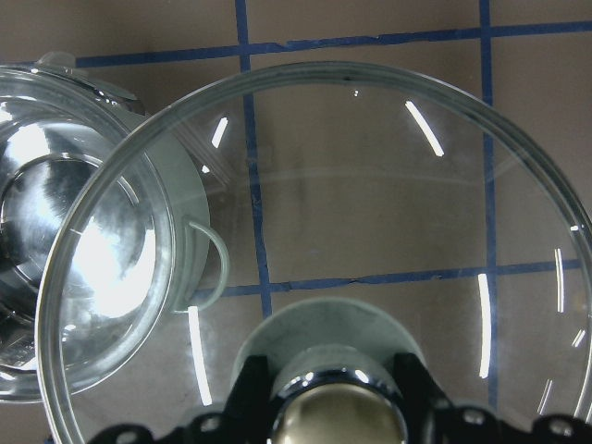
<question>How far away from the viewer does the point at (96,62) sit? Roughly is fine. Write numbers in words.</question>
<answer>Four hundred eleven millimetres</answer>
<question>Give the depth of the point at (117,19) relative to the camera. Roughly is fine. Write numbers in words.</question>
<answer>Four hundred seven millimetres</answer>
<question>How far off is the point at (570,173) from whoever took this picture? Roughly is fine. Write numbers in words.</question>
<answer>Four hundred thirty-two millimetres</answer>
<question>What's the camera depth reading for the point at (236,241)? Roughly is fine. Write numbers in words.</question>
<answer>Four hundred thirty-three millimetres</answer>
